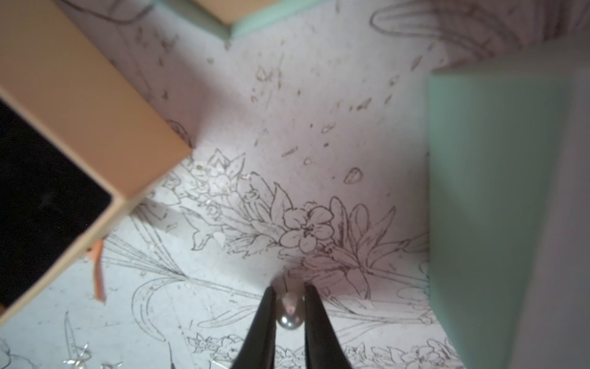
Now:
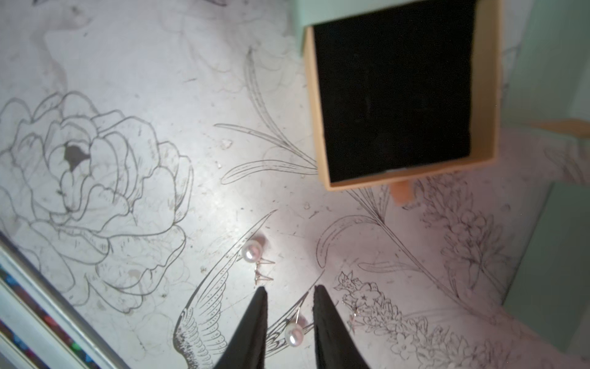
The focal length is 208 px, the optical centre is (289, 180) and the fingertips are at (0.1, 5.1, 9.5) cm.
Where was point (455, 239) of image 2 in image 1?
[298, 253]
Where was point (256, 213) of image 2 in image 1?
[55, 322]
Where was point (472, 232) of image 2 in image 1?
[319, 235]
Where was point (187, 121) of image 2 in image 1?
out of view
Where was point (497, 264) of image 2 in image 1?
[391, 256]
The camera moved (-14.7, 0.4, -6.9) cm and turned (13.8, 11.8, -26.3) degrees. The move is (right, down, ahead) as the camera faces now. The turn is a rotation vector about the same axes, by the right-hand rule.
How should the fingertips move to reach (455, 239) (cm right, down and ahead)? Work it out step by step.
Same point in image 1: (298, 253)
Lens distortion: small
With the camera's turn undone = (298, 253) rotated by (-13.8, -11.8, 26.3) degrees = (203, 303)
Parallax in x = 203 - 455 = -252 px
Pixels from centre = 203 - 289 = -86 px
Depth = (focal length × move right - pixels from centre × move ahead) / parallax = (208 × (-14.7) - (-86) × (-6.9)) / (-252) = (-3057.6 - 593.4) / (-252) = -3651 / (-252) = 14.5 cm
Right of the camera ≈ 11.6 cm
Down from the camera ≈ 3.8 cm
Offset = (right, down, depth) - fingertips = (11.6, 3.8, 14.5) - (0.1, 5.1, 9.5) = (11.5, -1.3, 5.0) cm
Between the fingers? no
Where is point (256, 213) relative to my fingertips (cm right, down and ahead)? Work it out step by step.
Same point in image 1: (55, 322)
Lens distortion: small
With the camera's turn undone = (55, 322) rotated by (-13.8, -11.8, 26.3) degrees = (-233, 269)
Parallax in x = -233 - 256 = -489 px
Pixels from centre = -233 - 289 = -522 px
Depth = (focal length × move right - pixels from centre × move ahead) / parallax = (208 × (-14.7) - (-522) × (-6.9)) / (-489) = (-3057.6 - 3601.8) / (-489) = -6659.4 / (-489) = 13.6 cm
Right of the camera ≈ -2.2 cm
Down from the camera ≈ 2.0 cm
Offset = (right, down, depth) - fingertips = (-2.2, 2.0, 13.6) - (0.1, 5.1, 9.5) = (-2.3, -3.1, 4.1) cm
Between the fingers? no
